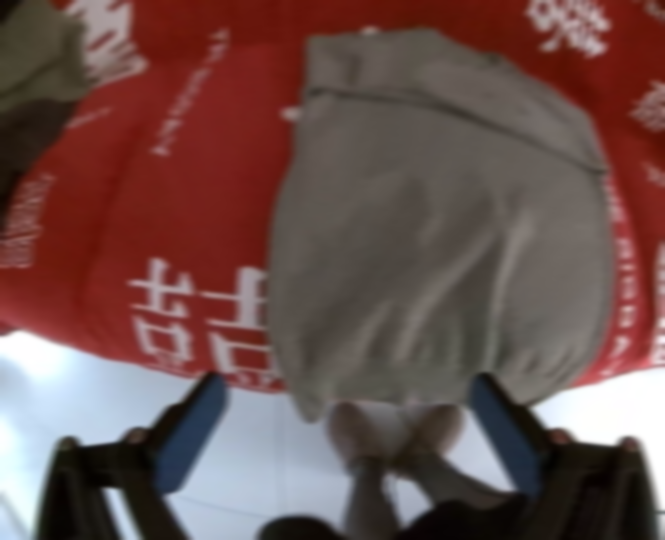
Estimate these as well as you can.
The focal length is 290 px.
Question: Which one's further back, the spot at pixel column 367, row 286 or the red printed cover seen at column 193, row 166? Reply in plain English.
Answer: Of the spot at pixel column 367, row 286 and the red printed cover seen at column 193, row 166, the more remote from the camera is the red printed cover seen at column 193, row 166.

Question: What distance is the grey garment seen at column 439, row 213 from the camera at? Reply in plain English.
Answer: Seen from the camera, the grey garment seen at column 439, row 213 lies at a depth of 24.0 cm.

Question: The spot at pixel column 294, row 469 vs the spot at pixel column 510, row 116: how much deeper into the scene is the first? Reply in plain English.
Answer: The offset in depth of the spot at pixel column 294, row 469 relative to the spot at pixel column 510, row 116 is 42.1 cm.

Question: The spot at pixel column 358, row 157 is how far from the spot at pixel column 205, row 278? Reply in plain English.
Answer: The distance from the spot at pixel column 205, row 278 to the spot at pixel column 358, row 157 is 18.2 cm.

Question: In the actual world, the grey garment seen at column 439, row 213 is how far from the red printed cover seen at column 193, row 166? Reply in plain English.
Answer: The distance separating the grey garment seen at column 439, row 213 and the red printed cover seen at column 193, row 166 is roughly 26.1 cm.

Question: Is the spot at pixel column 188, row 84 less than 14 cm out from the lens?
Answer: No

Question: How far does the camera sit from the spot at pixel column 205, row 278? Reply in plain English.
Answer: The estimated depth of the spot at pixel column 205, row 278 from the camera is 26.1 cm.

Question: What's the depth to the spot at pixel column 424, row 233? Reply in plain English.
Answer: The distance between the lens and the spot at pixel column 424, row 233 is 23.7 cm.

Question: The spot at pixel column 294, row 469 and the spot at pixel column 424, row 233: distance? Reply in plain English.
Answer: Measured in 3D, the distance from the spot at pixel column 294, row 469 to the spot at pixel column 424, row 233 is 78.6 cm.

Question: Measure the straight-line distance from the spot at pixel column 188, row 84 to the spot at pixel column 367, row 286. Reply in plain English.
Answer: Measured in 3D, the distance from the spot at pixel column 188, row 84 to the spot at pixel column 367, row 286 is 40.4 cm.

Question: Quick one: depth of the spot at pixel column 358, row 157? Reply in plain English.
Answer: The spot at pixel column 358, row 157 lies at roughly 25.6 cm from the camera.

